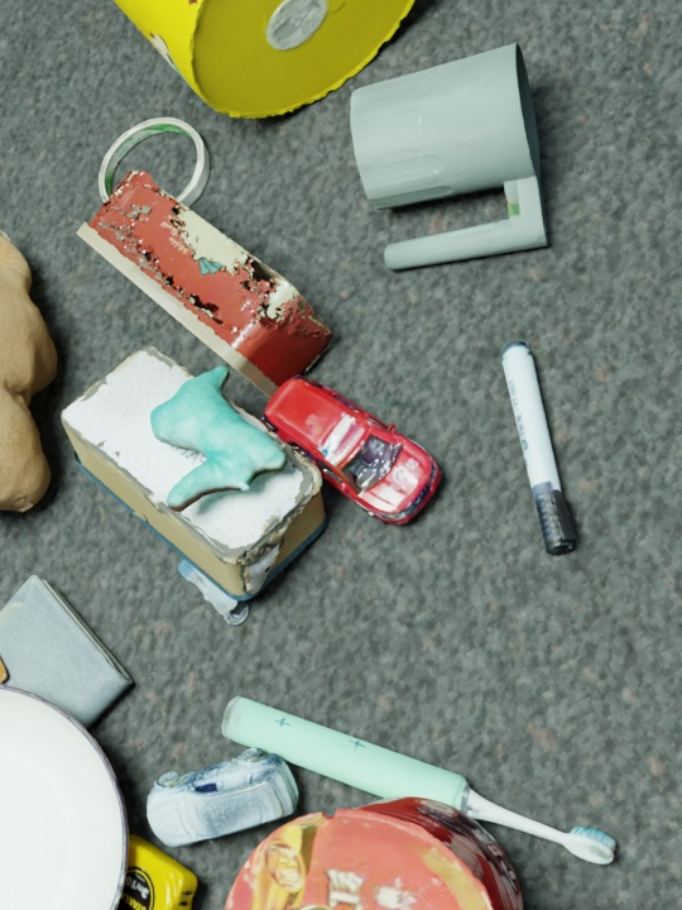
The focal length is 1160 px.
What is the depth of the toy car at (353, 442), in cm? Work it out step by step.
Endpoints: (274, 392), (428, 503)
Physical size ≈ 11.6 cm
Size in pixels = √((428 − 274)² + (503 − 392)²) = 190 px
Depth = focal length × physical size / size in pixels = 1160 × 11.6 / 190 = 70.8 cm
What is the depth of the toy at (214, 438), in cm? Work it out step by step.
Endpoints: (167, 505), (276, 441)
Physical size ≈ 7.4 cm
Size in pixels = √((276 − 167)² + (505 − 441)²) = 126 px
Depth = focal length × physical size / size in pixels = 1160 × 7.4 / 126 = 68.1 cm
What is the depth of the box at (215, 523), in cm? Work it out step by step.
Endpoints: (98, 382), (300, 554)
Physical size ≈ 16.7 cm
Size in pixels = √((300 − 98)² + (554 − 382)²) = 265 px
Depth = focal length × physical size / size in pixels = 1160 × 16.7 / 265 = 73.1 cm
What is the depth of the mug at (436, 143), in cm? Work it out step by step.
Endpoints: (436, 65), (475, 258)
Physical size ≈ 12.4 cm
Size in pixels = √((475 − 436)² + (258 − 65)²) = 197 px
Depth = focal length × physical size / size in pixels = 1160 × 12.4 / 197 = 73.0 cm
